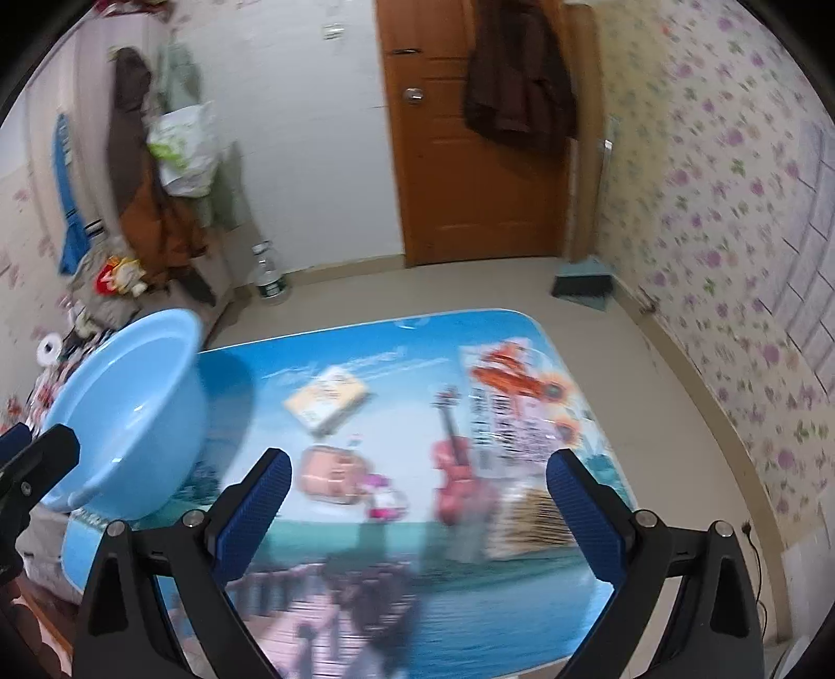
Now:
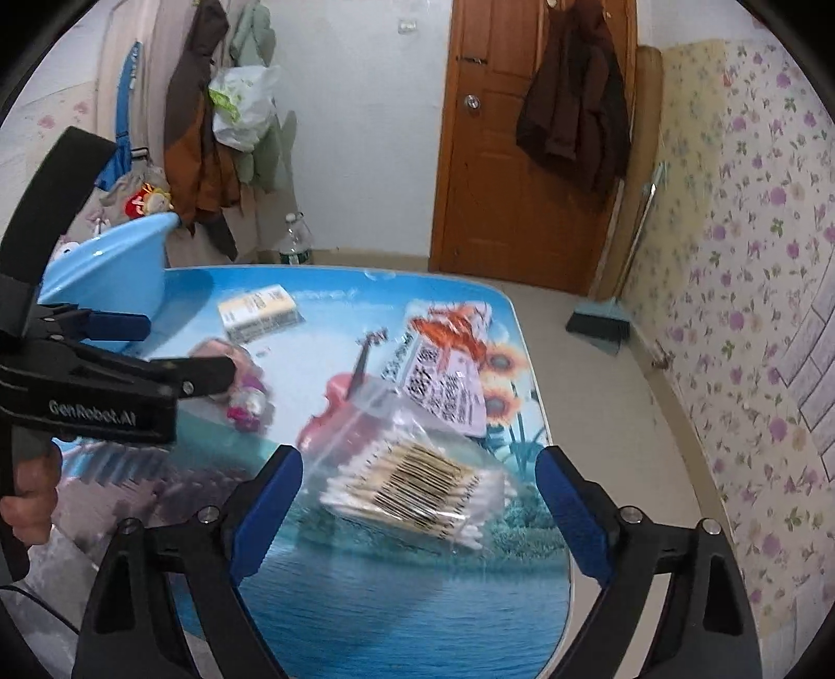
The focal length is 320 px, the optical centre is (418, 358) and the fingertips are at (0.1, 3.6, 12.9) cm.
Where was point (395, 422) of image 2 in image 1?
[509, 477]
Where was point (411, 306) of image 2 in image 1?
[463, 356]
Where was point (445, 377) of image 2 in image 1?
[525, 423]
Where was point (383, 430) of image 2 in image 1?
[505, 487]
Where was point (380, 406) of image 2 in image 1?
[489, 466]
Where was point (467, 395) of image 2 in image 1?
[547, 435]
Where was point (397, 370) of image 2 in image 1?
[485, 427]
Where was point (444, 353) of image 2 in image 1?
[512, 399]
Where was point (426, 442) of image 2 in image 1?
[540, 486]
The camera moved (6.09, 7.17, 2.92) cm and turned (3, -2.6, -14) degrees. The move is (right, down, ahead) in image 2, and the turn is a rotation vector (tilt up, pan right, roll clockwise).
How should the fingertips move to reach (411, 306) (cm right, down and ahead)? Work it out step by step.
In image 1: (463, 356)
Lens distortion: small
With the camera's turn undone = (463, 356) rotated by (-3, 2.6, 14) degrees = (475, 385)
Disparity in y = 385 - 306 = 79 px
Pixels from centre = 385 - 358 = 27 px
Depth = (focal length · move down - pixels from centre · move ahead) / disparity = (320 · 7.17 - 27 · 2.92) / 79 = (2294.4 - 78.84) / 79 = 2215.56 / 79 = 28.0 cm
Right of the camera = (x - centre x) · depth / focal length = (411 - 418) · 28.0 / 320 = -0.6 cm
Down from the camera = (y - centre y) · depth / focal length = (306 - 358) · 28.0 / 320 = -4.5 cm
Offset = (right, down, depth) - fingertips = (-0.6, -4.5, 28.0) - (0.1, 3.6, 12.9) = (-0.7, -8.1, 15.1) cm
Between the fingers? no
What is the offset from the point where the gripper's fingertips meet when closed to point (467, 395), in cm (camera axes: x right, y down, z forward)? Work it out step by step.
In image 1: (547, 435)
Lens distortion: too large to triangulate
Depth by eye ≈ 19.3 cm
Right of the camera = (x - centre x) · depth / focal length = (467 - 418) · 19.3 / 320 = 3.0 cm
Down from the camera = (y - centre y) · depth / focal length = (395 - 358) · 19.3 / 320 = 2.2 cm
Offset = (right, down, depth) - fingertips = (3.0, 2.2, 19.3) - (0.1, 3.6, 12.9) = (2.9, -1.4, 6.4) cm
Between the fingers? no
